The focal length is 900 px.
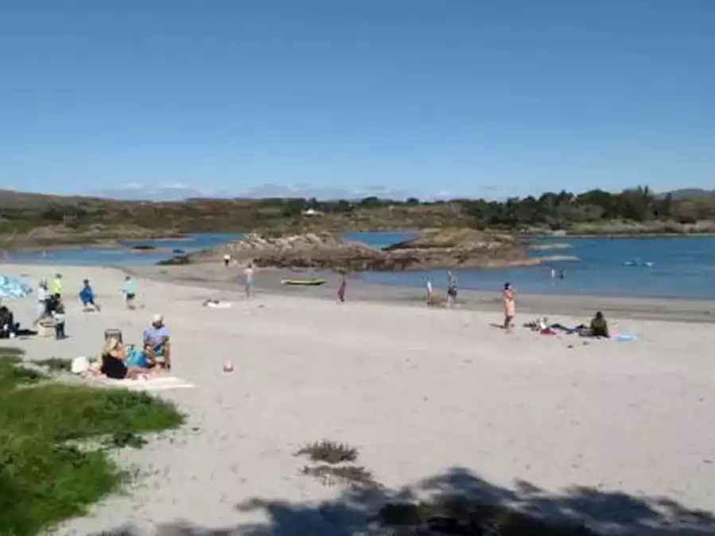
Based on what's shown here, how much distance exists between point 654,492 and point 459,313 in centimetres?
2124

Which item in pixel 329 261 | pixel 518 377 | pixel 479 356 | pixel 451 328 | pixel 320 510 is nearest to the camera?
pixel 320 510

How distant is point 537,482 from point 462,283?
4242 centimetres

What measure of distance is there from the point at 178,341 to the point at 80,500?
43.3 feet

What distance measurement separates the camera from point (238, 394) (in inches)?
559

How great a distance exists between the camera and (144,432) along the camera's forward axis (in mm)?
11068

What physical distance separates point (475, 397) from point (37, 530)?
26.5ft

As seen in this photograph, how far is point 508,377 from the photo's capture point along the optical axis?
52.5 ft

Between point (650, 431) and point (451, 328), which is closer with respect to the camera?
point (650, 431)

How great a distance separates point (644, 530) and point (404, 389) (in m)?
7.15

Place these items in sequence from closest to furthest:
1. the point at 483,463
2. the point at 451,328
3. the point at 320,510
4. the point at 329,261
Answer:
the point at 320,510
the point at 483,463
the point at 451,328
the point at 329,261

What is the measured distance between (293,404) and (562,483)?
521cm

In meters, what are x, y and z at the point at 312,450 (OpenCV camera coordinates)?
(-0.52, 2.10, 10.35)

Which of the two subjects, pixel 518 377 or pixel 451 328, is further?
pixel 451 328

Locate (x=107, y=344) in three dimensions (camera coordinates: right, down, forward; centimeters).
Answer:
(-429, 132, 1543)

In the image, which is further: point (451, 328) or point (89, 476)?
point (451, 328)

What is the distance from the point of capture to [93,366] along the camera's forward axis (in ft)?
50.9

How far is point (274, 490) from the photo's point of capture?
28.8ft

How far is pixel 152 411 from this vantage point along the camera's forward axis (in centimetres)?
1194

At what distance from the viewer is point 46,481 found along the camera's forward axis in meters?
8.33

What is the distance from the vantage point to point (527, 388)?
1493 cm

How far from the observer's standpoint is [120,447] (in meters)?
10.2

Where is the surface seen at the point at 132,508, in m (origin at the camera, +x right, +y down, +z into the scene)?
(-2.02, 2.16, 8.08)
